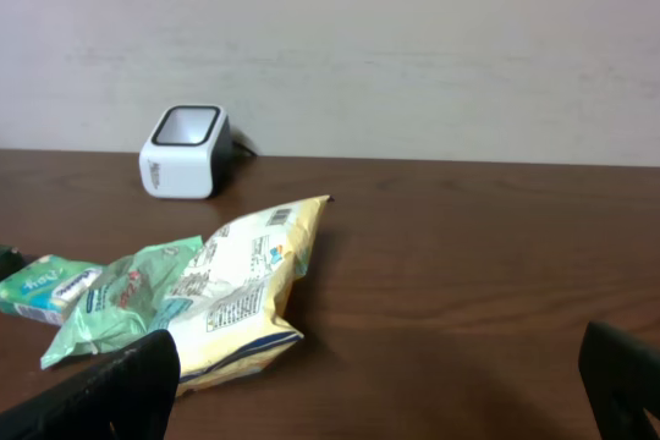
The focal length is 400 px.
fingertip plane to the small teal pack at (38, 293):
18.1 centimetres
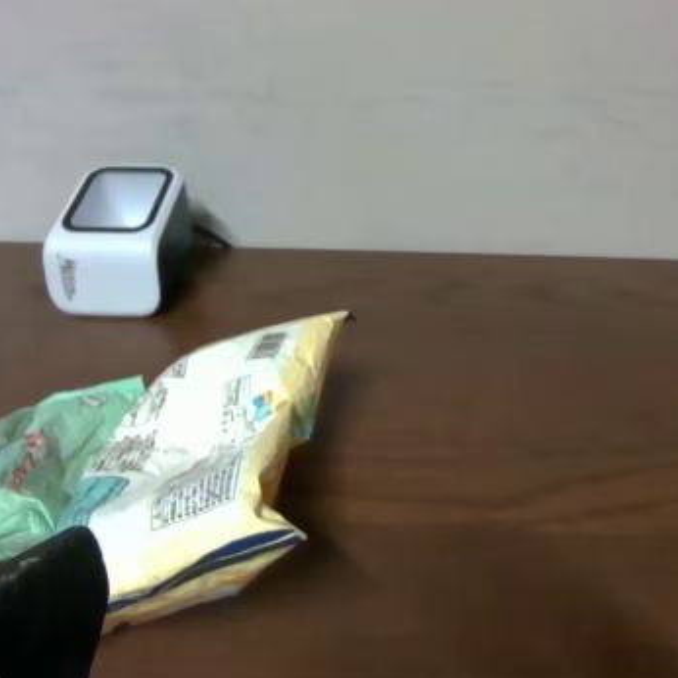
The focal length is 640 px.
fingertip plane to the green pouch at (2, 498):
15.1 centimetres
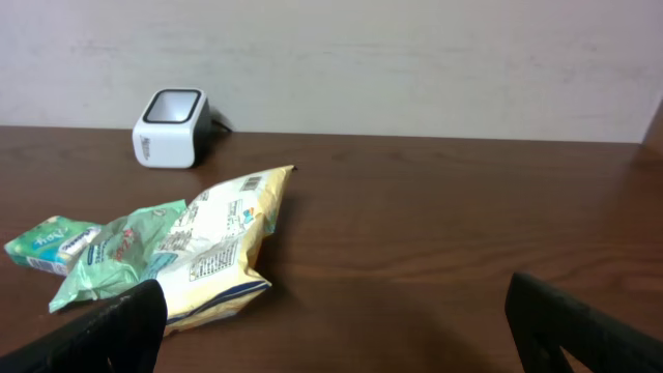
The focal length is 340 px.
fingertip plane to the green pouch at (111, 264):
15.1 centimetres
